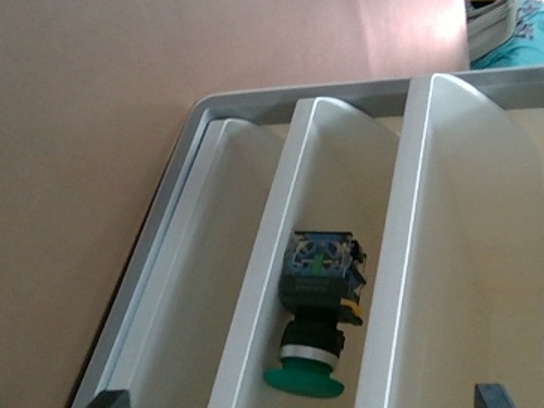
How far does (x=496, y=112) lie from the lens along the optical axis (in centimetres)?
29.2

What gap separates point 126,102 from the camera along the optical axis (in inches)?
12.54

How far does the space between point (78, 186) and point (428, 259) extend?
171 mm

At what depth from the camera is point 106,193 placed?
30.7 cm

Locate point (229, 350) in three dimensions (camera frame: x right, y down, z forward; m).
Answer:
(-0.018, 0.064, 0.259)

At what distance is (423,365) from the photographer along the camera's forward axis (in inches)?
9.99

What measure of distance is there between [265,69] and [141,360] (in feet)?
0.826

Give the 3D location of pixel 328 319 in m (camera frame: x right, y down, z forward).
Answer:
(0.028, 0.056, 0.287)

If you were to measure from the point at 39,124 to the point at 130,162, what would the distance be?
6.1 cm

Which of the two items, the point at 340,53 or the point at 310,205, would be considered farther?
the point at 340,53

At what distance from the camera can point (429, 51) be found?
1.012 metres

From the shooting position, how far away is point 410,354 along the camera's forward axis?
9.31 inches

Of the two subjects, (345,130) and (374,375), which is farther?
(345,130)

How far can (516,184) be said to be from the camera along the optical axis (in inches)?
12.86

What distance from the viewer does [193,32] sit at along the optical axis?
37.1 centimetres

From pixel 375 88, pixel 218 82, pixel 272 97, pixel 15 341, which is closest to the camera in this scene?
pixel 15 341

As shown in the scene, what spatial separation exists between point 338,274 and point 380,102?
0.330 ft

